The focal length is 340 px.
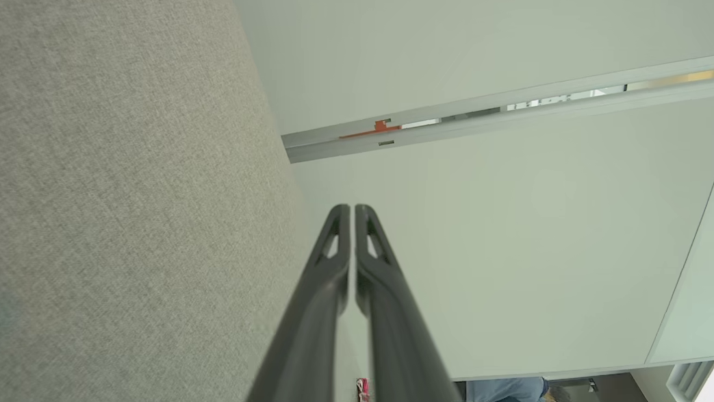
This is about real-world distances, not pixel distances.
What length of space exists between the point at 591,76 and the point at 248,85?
66.5 centimetres

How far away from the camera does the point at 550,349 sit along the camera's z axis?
111.3 centimetres

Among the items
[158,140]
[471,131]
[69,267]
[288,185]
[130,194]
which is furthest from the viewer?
[471,131]

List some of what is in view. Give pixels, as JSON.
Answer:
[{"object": "person", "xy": [513, 396]}]

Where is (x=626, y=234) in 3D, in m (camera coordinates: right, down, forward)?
(0.680, 0.084, 0.849)

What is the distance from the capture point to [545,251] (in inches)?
35.27

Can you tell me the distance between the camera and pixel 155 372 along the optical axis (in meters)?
0.180

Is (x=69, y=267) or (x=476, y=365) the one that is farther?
(x=476, y=365)

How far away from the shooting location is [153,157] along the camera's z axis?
197 millimetres

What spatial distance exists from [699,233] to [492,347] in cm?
64.2

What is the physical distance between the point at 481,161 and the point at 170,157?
0.695 m

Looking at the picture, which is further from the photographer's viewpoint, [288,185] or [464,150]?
[464,150]

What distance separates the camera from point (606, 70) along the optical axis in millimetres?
649

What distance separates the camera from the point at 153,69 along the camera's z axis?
20.8 cm

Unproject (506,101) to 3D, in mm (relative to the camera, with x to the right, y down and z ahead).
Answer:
(309, -206, 693)

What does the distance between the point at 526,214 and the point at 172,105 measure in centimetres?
82.9

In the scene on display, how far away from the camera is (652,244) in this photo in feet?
2.818

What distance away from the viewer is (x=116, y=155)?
0.172 metres
